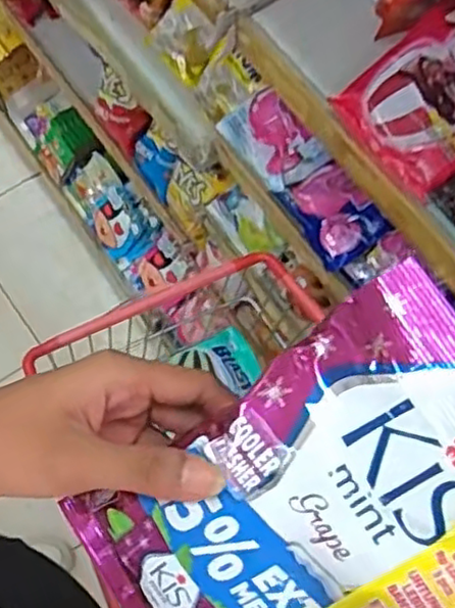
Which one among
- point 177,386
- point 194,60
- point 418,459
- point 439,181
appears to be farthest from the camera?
point 194,60

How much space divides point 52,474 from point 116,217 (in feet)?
3.88

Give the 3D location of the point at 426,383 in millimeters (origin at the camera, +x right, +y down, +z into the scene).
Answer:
(76, 33, 274)

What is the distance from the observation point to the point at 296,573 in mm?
260

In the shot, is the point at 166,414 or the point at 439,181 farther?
the point at 439,181

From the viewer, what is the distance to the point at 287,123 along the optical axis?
2.882 feet

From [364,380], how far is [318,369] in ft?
0.06

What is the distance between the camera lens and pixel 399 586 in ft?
0.82

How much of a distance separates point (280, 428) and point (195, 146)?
2.406 feet

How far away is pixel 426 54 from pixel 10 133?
3.743ft

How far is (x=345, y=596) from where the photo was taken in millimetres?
251

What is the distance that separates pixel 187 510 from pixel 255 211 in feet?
2.53

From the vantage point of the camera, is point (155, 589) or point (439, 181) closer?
point (155, 589)

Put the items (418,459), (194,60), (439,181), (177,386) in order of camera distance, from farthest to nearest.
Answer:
(194,60), (439,181), (177,386), (418,459)

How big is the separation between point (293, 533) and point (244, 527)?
2.0 centimetres

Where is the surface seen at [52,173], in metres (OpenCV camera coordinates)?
(-0.378, -0.270, 1.478)

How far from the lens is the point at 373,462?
10.39 inches

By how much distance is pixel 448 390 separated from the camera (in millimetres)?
272

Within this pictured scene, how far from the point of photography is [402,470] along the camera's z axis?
0.26 meters

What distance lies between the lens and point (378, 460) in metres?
0.26

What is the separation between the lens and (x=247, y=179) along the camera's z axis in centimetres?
92.5

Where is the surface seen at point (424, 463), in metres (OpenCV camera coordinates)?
(0.074, 0.062, 0.266)

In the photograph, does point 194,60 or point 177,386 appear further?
point 194,60
